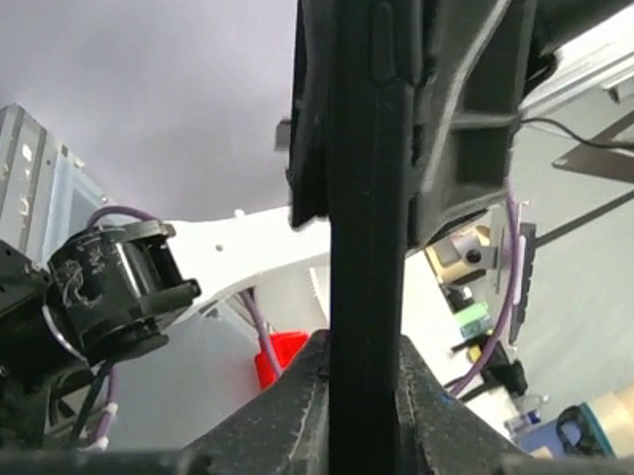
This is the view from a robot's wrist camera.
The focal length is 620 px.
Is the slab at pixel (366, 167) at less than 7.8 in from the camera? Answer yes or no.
Yes
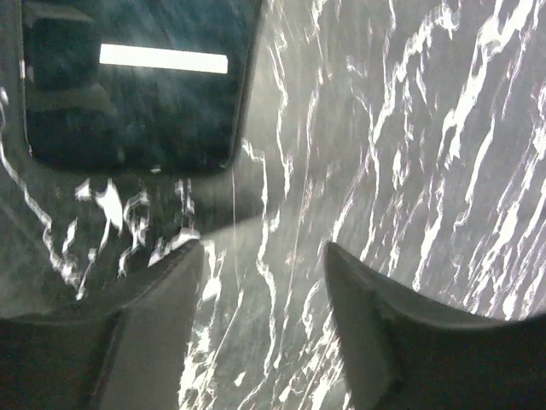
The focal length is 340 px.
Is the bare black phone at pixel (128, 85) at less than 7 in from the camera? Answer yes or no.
Yes
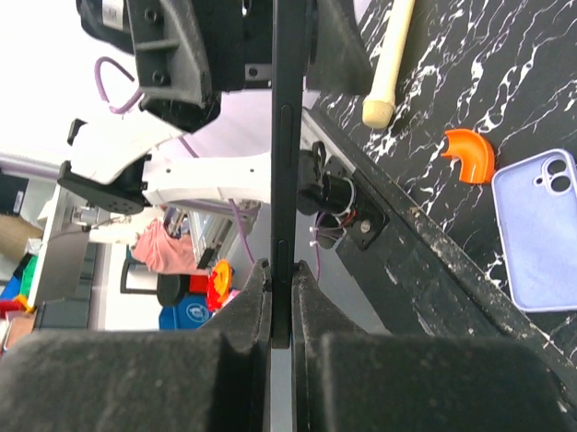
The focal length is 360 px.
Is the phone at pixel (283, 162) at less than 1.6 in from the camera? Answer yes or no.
No
